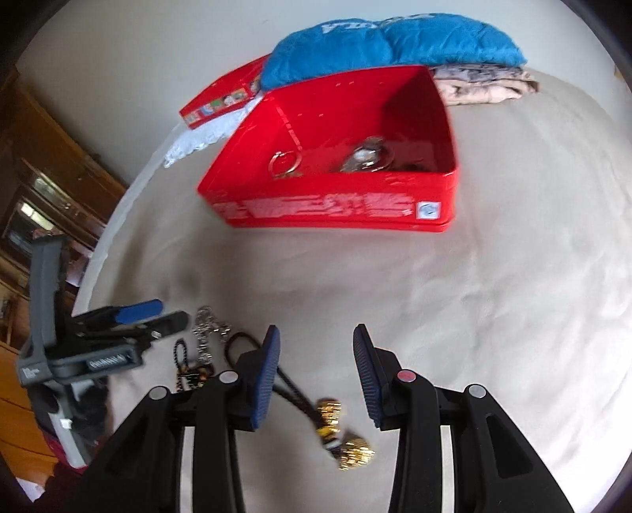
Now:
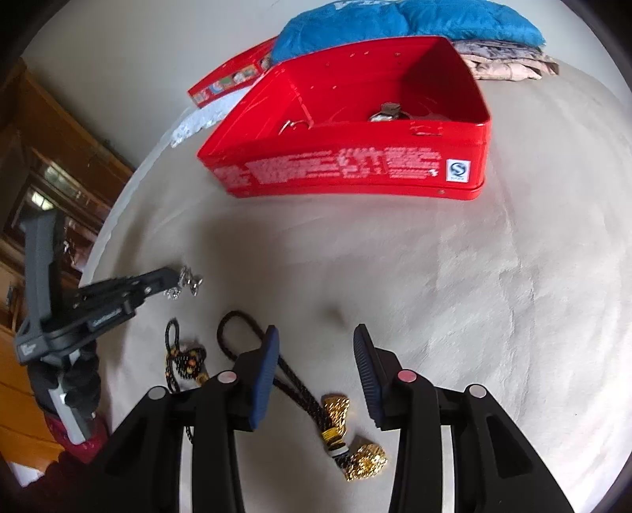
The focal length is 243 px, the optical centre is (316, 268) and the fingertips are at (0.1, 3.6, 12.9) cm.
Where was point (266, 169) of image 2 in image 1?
[261, 207]
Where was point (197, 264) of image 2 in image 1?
[198, 289]
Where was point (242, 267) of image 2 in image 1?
[242, 293]
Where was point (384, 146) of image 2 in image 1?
[365, 192]
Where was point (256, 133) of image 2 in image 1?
[248, 163]
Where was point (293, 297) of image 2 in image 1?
[289, 319]
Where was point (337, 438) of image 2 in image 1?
[331, 434]
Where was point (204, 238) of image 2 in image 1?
[203, 264]
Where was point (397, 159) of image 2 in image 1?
[376, 202]
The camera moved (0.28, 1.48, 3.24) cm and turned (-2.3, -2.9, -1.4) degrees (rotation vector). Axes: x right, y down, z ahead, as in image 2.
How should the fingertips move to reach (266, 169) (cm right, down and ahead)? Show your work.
Same point in image 1: (261, 207)
Lens distortion: too large to triangulate
Depth by eye ~ 19.1 cm
Right of the camera ~ -4.3 cm
Down from the camera ~ -8.4 cm
From the fingertips = (right, down, depth) - fingertips = (-4.3, -8.4, 19.1) - (0.1, 3.6, 12.9) = (-4.4, -12.0, 6.2) cm
Between the fingers? no
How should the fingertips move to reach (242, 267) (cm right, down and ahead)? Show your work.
Same point in image 1: (242, 293)
Lens distortion: too large to triangulate
Depth by eye ~ 20.2 cm
Right of the camera = (x - centre x) * depth / focal length = (242 - 316) * 20.2 / 243 = -6.2 cm
Down from the camera = (y - centre y) * depth / focal length = (267 - 268) * 20.2 / 243 = -0.1 cm
From the fingertips = (right, down, depth) - fingertips = (-6.2, -0.1, 20.2) - (0.1, 3.6, 12.9) = (-6.3, -3.7, 7.3) cm
Between the fingers? no
